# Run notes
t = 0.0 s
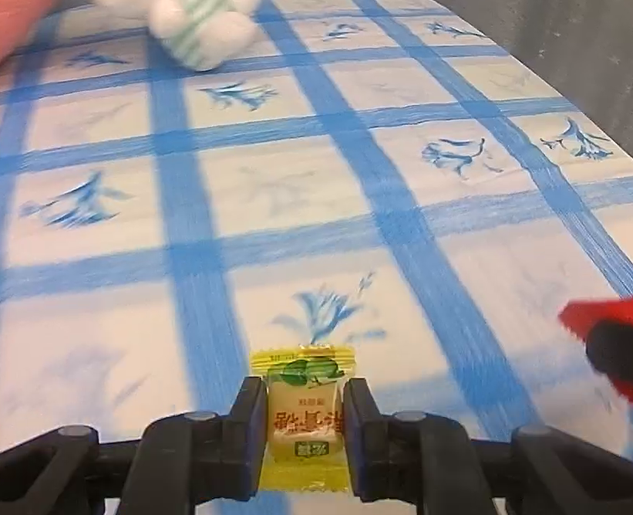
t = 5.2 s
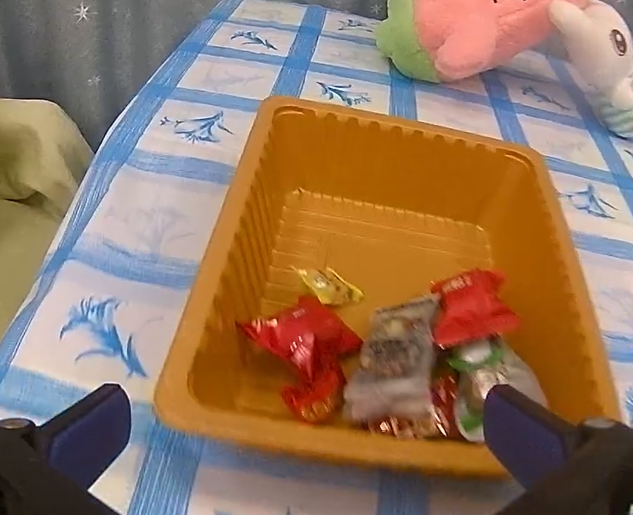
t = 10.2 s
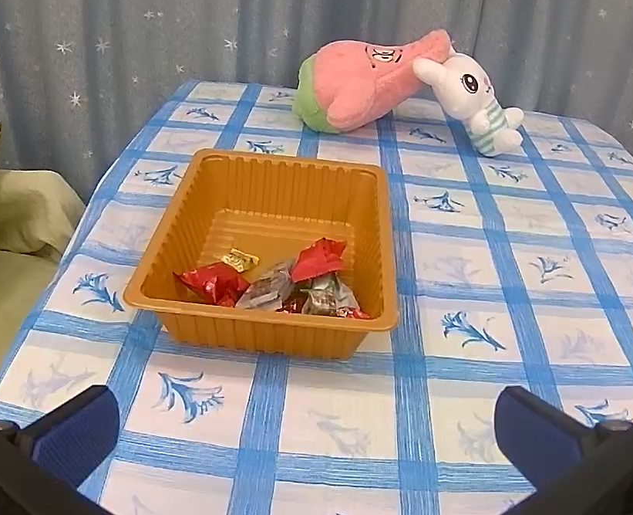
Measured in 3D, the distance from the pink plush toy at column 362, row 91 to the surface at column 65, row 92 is 64.1 cm.
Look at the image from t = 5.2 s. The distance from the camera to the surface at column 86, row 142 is 96.3 cm.
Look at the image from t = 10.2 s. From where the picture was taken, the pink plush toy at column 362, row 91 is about 77.2 cm away.
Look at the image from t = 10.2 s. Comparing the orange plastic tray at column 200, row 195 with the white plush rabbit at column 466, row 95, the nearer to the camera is the orange plastic tray.
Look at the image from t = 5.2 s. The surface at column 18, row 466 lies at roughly 7.7 cm from the camera.
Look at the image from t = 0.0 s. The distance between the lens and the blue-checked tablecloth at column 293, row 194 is 33.0 cm.
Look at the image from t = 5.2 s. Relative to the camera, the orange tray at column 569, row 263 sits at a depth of 32.0 cm.
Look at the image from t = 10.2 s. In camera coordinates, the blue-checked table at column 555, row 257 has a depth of 62.8 cm.
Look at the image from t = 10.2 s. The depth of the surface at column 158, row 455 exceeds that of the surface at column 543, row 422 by 27.6 cm.
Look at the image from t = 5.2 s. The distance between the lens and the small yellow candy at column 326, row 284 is 35.7 cm.
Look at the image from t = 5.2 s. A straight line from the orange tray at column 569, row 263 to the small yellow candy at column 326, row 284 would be 15.0 cm long.
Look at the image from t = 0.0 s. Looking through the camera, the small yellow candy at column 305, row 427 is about 14.0 cm away.
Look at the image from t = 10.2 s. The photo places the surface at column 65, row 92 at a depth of 104.9 cm.
